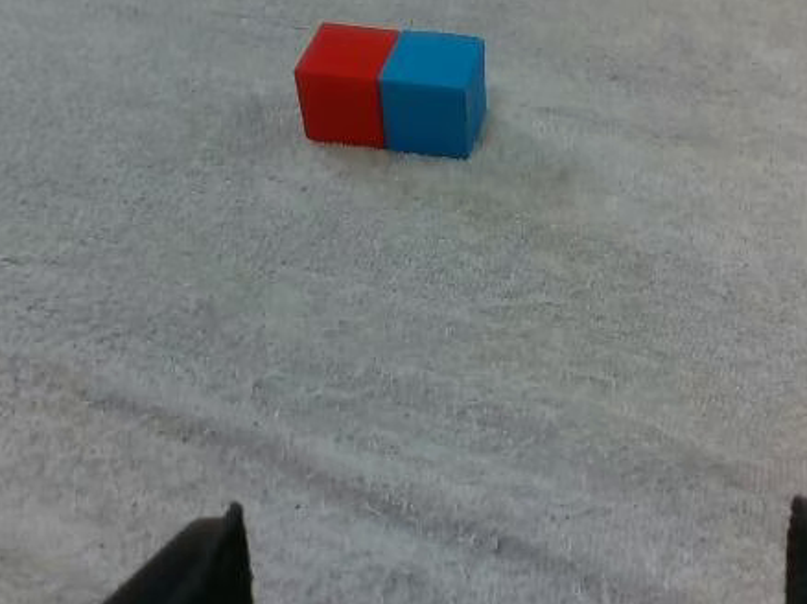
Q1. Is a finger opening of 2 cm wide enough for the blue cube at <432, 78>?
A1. no

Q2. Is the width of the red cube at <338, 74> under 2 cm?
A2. no

